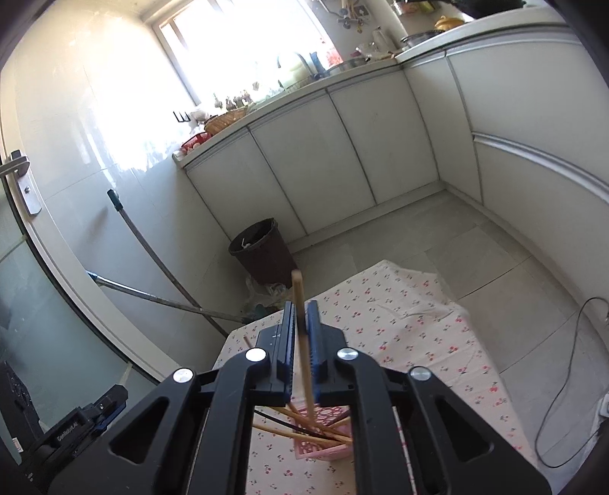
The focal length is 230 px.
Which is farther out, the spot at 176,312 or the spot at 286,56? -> spot at 286,56
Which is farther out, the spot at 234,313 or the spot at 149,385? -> spot at 234,313
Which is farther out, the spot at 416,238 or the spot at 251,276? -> spot at 251,276
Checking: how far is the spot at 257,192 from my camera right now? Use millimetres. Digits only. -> 1135
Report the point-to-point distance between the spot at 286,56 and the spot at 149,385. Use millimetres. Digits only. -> 1625
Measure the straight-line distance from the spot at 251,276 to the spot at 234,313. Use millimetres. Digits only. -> 196
